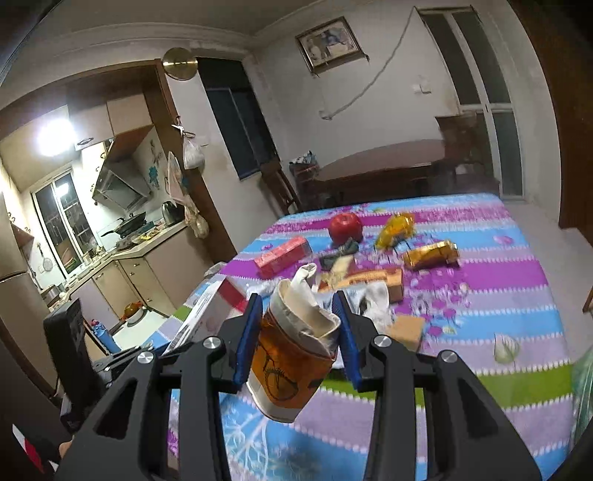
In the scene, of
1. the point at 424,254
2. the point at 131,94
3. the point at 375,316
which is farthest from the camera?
the point at 131,94

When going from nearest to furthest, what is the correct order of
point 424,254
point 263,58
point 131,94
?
point 424,254
point 131,94
point 263,58

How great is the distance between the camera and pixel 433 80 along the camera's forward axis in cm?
131.6

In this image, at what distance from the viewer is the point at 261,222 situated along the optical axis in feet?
6.29

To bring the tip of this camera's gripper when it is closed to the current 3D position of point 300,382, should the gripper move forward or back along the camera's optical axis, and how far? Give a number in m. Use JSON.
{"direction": "back", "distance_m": 0.031}

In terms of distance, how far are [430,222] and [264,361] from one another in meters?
0.49

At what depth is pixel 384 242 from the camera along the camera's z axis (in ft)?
1.42

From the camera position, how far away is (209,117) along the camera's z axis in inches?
58.47

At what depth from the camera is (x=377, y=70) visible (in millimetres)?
1504

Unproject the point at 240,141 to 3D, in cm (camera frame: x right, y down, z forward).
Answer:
(-52.3, -93.8, 185.5)

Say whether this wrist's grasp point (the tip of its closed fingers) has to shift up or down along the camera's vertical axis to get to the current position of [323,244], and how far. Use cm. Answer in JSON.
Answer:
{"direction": "up", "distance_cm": 4.0}

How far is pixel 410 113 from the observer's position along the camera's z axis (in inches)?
62.97

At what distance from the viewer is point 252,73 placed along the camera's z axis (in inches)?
77.29

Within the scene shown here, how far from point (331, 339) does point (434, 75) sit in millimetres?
2251

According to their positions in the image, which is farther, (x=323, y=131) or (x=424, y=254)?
(x=323, y=131)

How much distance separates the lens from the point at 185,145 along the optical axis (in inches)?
50.51

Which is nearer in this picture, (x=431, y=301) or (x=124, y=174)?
(x=431, y=301)

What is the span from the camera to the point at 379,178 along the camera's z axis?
1067 millimetres

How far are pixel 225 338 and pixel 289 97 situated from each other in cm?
254.3

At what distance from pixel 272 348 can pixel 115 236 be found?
110.04 inches

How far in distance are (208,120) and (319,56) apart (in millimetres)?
1262

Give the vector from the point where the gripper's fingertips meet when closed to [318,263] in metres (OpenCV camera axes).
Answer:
(0.042, 0.001, 0.346)

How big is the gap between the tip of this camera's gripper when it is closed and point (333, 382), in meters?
0.15

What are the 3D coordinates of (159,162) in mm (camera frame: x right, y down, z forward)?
(-1122, -673, 1500)

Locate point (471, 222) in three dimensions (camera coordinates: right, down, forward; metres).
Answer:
(0.376, -0.052, 0.390)

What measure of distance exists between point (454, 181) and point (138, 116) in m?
2.52
